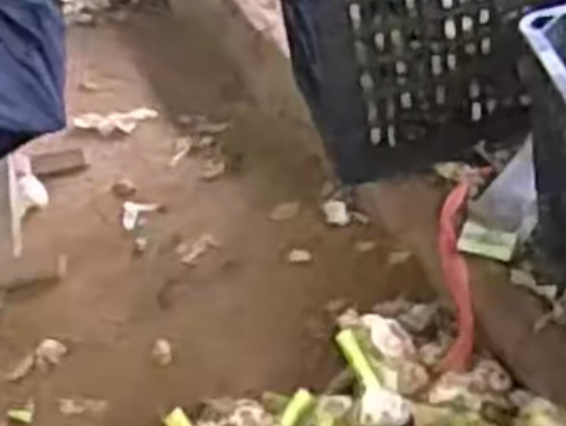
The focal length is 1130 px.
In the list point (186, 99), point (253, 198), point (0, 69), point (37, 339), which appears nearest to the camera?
point (0, 69)

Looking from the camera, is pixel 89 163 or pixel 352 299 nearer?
pixel 352 299

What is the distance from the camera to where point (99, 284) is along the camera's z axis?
4.583 ft

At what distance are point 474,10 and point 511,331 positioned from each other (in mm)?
346

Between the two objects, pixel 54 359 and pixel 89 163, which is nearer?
pixel 54 359

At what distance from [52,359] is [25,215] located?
1.014 ft

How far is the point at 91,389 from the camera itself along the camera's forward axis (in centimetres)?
124.7

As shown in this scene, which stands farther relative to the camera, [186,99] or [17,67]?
[186,99]

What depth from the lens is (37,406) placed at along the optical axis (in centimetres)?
122.3

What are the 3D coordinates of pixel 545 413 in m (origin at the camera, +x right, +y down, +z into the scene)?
(0.209, 0.160, 0.884)

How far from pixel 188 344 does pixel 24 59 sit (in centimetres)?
34.9

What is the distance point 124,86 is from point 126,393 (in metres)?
0.837

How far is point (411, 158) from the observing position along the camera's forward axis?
1283mm

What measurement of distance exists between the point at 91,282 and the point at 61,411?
22.6cm

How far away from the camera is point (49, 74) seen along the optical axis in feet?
4.138

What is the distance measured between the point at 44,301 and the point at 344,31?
0.506m

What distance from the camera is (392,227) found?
1328mm

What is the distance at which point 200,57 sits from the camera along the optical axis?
6.602 ft

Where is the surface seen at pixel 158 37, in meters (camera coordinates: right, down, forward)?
(-0.226, -0.321, 2.137)

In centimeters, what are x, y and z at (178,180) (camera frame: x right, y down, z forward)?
(-14.4, -4.5, 161.1)

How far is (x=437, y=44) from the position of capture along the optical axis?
3.914 ft

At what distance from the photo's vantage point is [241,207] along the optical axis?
150.7cm

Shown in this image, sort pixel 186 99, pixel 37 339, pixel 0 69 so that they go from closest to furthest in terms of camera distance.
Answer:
pixel 0 69
pixel 37 339
pixel 186 99
